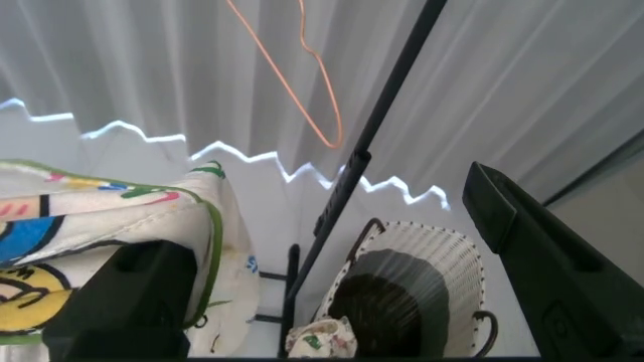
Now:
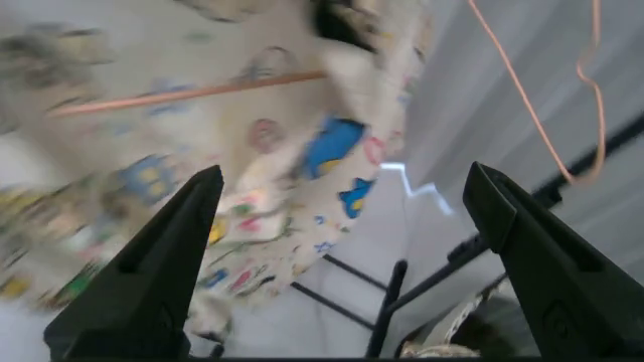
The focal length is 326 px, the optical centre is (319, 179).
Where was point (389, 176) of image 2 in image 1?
[263, 166]
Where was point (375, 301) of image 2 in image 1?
[279, 293]
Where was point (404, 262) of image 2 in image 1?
[296, 247]
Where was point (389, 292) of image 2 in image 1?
[288, 279]
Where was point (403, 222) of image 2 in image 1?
[287, 208]
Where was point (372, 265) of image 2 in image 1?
[266, 260]
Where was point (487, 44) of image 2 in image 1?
[301, 18]
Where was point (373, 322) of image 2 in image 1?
[280, 314]
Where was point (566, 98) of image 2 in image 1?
[385, 55]
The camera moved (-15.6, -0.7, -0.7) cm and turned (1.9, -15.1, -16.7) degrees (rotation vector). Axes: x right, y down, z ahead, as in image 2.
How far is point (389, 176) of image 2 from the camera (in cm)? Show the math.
Same point in image 1: (263, 166)
Lens distortion: small
With the camera's turn undone = (263, 166) rotated by (-1.9, 15.1, 16.7) degrees = (353, 174)
Parallax in x = 353 - 389 = -36 px
Pixels from centre = 353 - 319 = 34 px
Depth = (focal length * move right - pixels from centre * move ahead) / parallax = (326 * (-15.6) - 34 * (-0.7)) / (-36) = (-5085.6 - (-23.8)) / (-36) = -5061.8 / (-36) = 140.6 cm
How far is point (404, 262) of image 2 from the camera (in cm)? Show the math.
Same point in image 1: (296, 247)
Lens distortion: small
With the camera's turn undone = (296, 247) rotated by (-1.9, 15.1, 16.7) degrees = (361, 262)
Parallax in x = 361 - 404 = -43 px
Pixels from centre = 361 - 319 = 42 px
Depth = (focal length * move right - pixels from centre * move ahead) / parallax = (326 * (-15.6) - 42 * (-0.7)) / (-43) = (-5085.6 - (-29.4)) / (-43) = -5056.2 / (-43) = 117.6 cm
